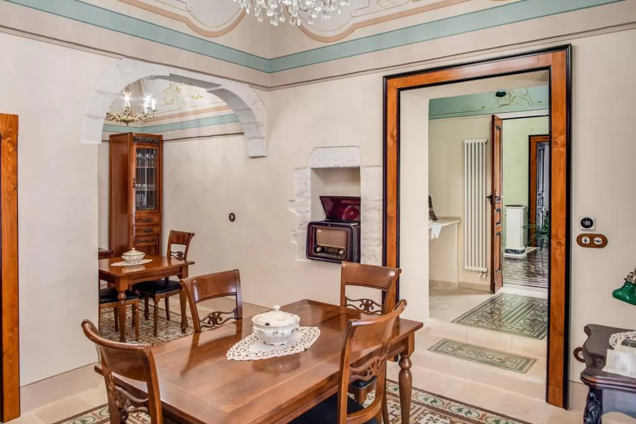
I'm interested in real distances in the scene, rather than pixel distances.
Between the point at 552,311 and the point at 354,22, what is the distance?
285cm

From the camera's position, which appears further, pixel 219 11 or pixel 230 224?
pixel 230 224

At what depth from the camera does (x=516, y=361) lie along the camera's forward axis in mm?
3905

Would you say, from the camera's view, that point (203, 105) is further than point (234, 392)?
Yes

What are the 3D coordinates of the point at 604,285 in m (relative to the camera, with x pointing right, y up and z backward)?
(1.85, -0.47, -3.09)

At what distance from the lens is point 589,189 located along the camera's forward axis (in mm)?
3107

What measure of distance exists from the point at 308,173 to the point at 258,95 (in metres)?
1.01

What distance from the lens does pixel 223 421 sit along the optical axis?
1.49 m

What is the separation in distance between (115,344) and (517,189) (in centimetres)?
893

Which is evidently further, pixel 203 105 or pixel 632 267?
pixel 203 105

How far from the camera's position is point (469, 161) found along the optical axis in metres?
6.20

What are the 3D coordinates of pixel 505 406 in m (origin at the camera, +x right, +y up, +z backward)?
(1.26, -1.33, -3.23)

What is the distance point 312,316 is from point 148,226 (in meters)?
4.36

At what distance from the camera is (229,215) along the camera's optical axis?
5.18m

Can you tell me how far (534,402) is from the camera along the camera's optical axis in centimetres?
330

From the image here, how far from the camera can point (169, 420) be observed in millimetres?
1660

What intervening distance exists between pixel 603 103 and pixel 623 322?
1417 mm

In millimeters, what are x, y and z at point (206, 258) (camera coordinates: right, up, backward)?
(-1397, -572, -5447)

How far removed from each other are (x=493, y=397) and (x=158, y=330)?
3.14 meters

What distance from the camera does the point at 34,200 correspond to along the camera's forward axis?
112 inches

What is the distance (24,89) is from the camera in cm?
275

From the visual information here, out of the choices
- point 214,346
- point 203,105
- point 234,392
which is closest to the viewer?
point 234,392

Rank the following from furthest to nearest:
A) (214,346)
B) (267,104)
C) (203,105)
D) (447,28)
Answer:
(203,105) → (267,104) → (447,28) → (214,346)
